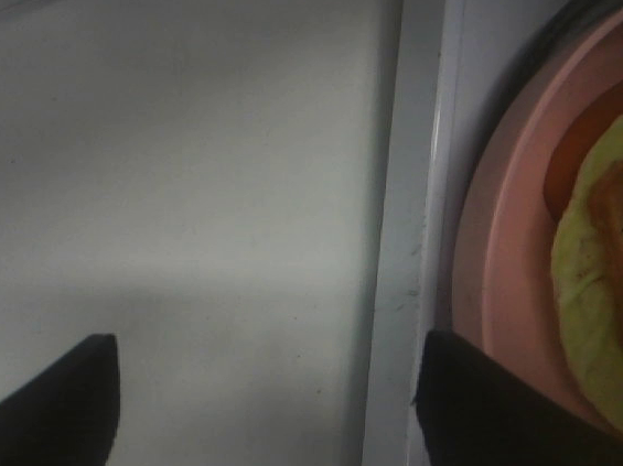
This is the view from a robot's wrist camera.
(1) Align with the sandwich at (592, 284): left or right? Tell me briefly.
Solution: Right!
(2) Is the pink plate at (502, 273) inside 5.9 centimetres of the manipulator's finger tips?
Solution: No.
(3) How far should I advance the hand so its fingertips are level with the sandwich at (592, 284)? Tell me briefly.
Solution: The sandwich at (592, 284): 7 centimetres.
